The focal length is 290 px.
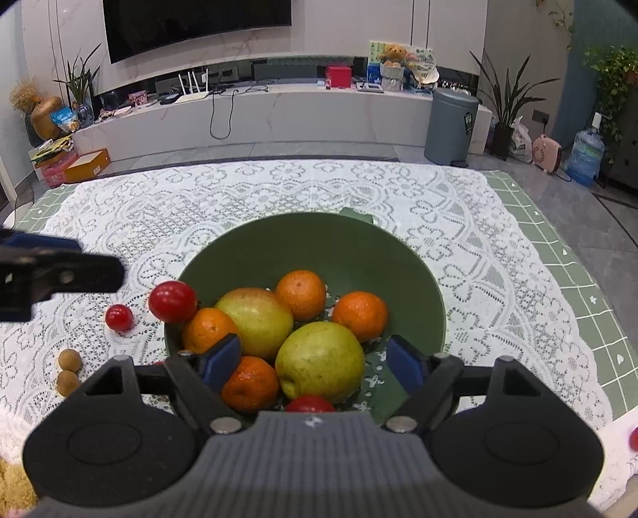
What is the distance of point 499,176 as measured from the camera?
521 mm

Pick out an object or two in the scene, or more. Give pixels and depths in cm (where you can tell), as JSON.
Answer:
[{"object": "loose red tomato", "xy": [119, 318], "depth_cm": 26.2}, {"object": "red cherry tomato", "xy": [311, 405], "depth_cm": 17.4}, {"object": "red fruit", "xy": [633, 438]}, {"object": "green bowl", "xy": [351, 235], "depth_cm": 26.9}]

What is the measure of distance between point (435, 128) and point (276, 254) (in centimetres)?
148.1

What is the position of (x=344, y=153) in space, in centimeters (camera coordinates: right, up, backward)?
(16.3, 61.9, -153.1)

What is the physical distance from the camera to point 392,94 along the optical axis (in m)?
1.42

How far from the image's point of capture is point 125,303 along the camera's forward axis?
0.985 ft

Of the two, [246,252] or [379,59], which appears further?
[379,59]

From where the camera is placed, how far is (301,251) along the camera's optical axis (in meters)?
0.28

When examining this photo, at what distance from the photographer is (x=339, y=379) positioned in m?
0.19

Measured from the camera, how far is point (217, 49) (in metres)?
1.41

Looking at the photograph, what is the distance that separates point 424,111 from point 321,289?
1621mm

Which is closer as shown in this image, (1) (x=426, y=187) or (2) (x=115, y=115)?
(1) (x=426, y=187)

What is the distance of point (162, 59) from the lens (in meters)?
1.41

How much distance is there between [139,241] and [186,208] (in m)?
0.09

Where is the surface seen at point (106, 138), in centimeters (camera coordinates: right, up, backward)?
(-143.1, 89.2, -154.2)

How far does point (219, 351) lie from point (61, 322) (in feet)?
1.09

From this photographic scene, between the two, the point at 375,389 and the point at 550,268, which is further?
the point at 550,268

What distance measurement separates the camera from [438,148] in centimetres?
142.4
